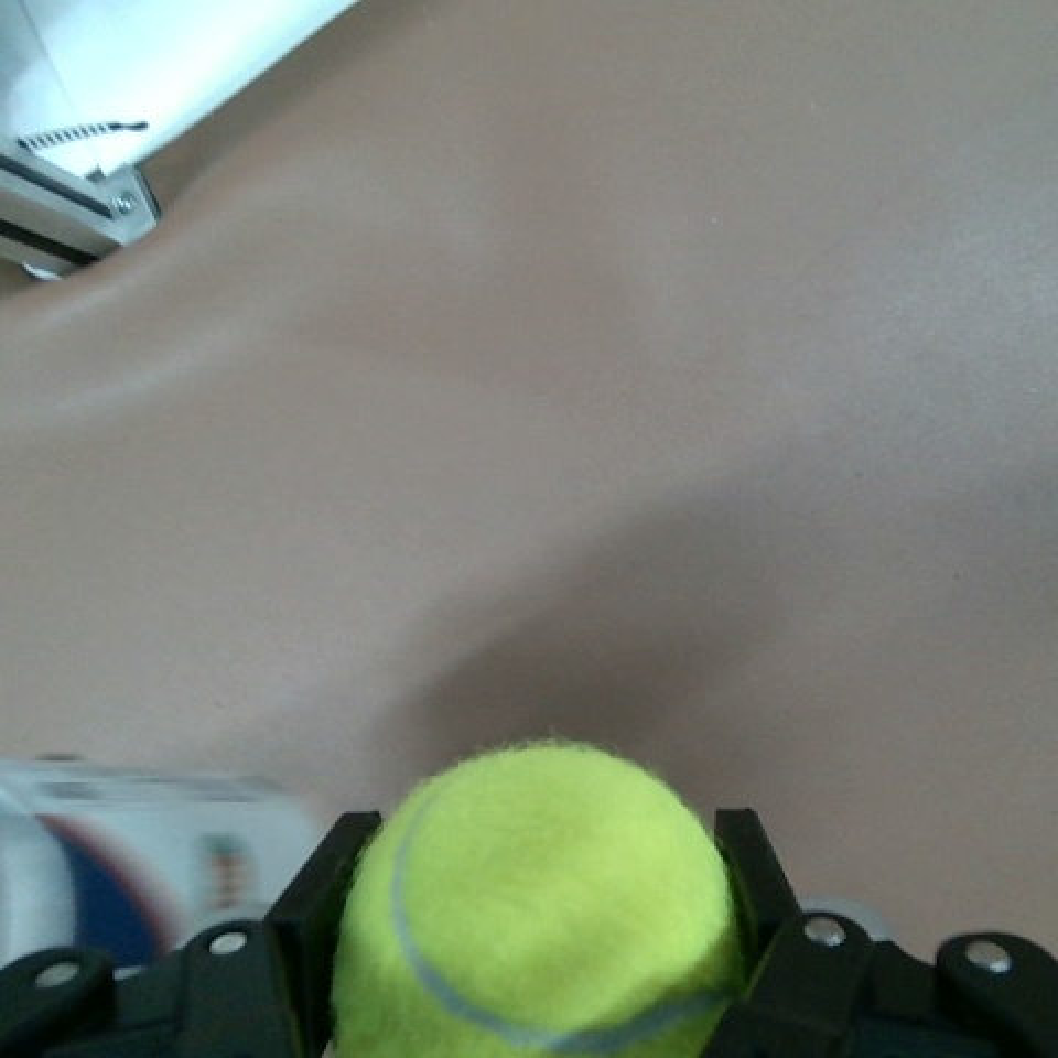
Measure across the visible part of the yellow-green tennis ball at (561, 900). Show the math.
Physical span: about 5.7 cm
Endpoints: (347, 900), (730, 900)
Span in the image = 730 - 347 = 383 px
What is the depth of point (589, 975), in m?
0.11
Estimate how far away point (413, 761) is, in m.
0.43
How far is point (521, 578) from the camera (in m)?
0.42
